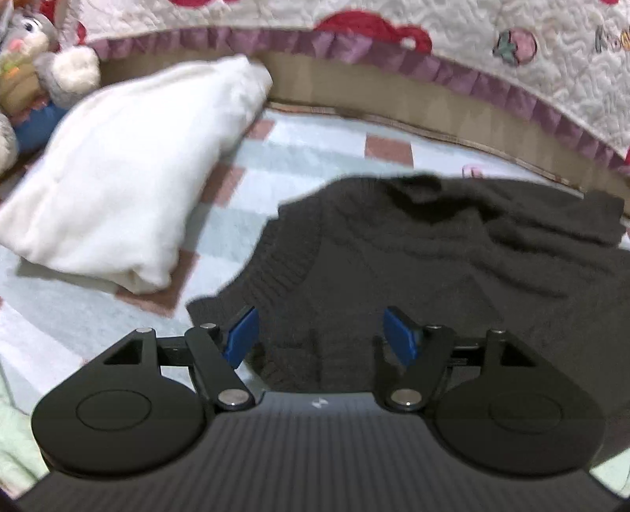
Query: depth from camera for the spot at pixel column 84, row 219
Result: It's roughly 7.8in from the lens.
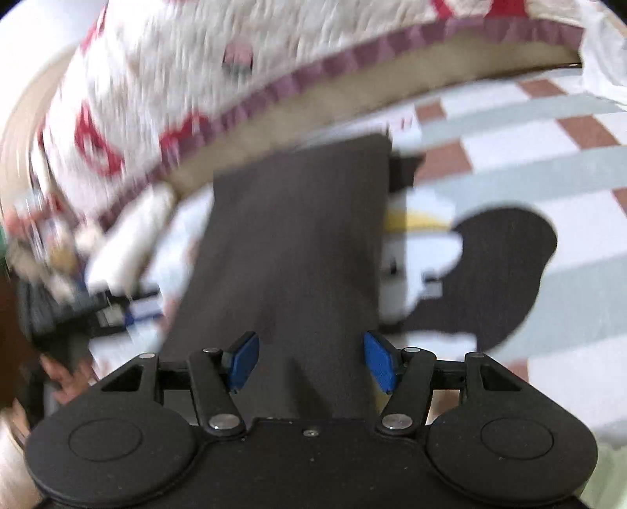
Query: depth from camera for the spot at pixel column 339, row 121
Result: It's roughly 19.1in from the lens.
